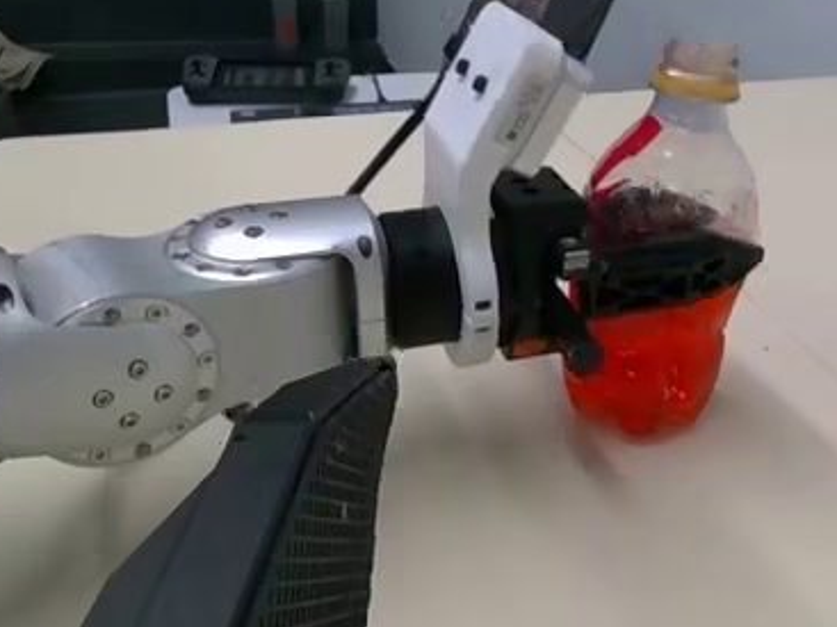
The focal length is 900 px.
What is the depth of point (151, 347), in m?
0.244
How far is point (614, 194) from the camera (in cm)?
31.8
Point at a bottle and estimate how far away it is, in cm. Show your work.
Location: (673, 174)
Edges: (644, 435), (698, 44)
Apparent size = sqrt((698 - 644)^2 + (435 - 44)^2) = 395 px
True size: about 14.7 cm
Depth = focal length * true size / apparent size = 900 * 14.7 / 395 = 33.5 cm
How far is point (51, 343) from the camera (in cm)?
22.9
